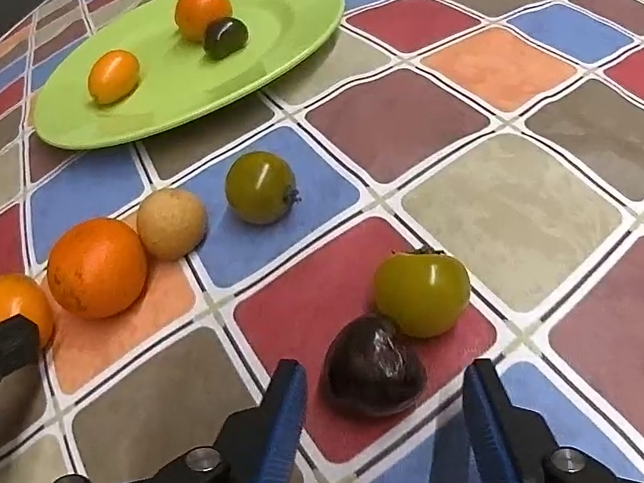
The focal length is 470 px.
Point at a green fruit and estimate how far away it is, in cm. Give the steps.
Pixel: (260, 187)
Opposite edges: (260, 151), (260, 225)
Size in pixels = 225 - 151 = 74 px
Real size ≈ 2.8 cm
Distance from the camera = focal length · real size / size in pixels = 470 · 2.8 / 74 = 17.8 cm
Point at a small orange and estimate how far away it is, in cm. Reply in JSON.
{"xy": [16, 303], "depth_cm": 13.8}
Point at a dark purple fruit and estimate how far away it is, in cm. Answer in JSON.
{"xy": [374, 375], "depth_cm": 12.0}
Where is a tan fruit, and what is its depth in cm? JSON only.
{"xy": [171, 222], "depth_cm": 16.0}
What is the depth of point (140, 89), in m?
0.26
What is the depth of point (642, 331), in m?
0.14
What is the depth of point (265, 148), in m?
0.21
